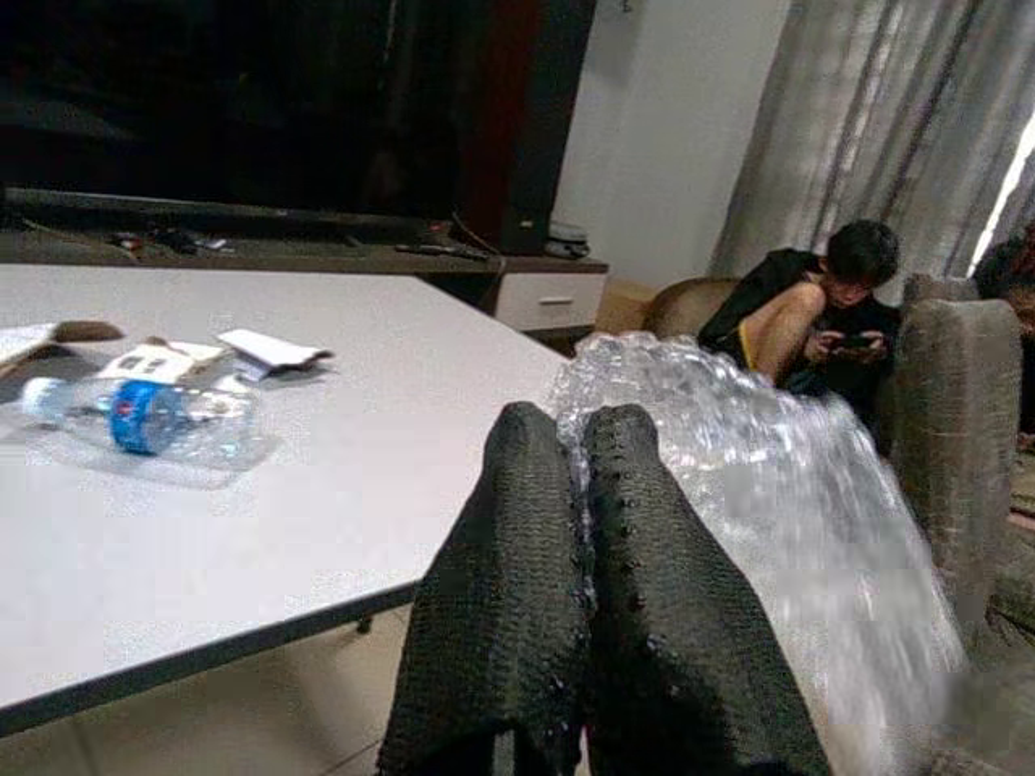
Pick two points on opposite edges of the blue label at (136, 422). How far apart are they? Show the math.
True size ≈ 4.9 cm
Edge pixels: (128, 451), (148, 381)
Size in the image = sqrt((148 - 128)^2 + (451 - 381)^2) = 73 px
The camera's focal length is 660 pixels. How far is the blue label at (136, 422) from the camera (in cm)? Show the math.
Distance = focal length * true size / size in the image = 660 * 4.9 / 73 = 44.3 cm
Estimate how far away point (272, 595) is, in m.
0.347
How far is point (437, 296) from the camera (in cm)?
101.2
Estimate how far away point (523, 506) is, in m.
0.069
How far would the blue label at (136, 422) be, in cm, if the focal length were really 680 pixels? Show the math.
Distance = focal length * true size / size in the image = 680 * 4.9 / 73 = 45.6 cm
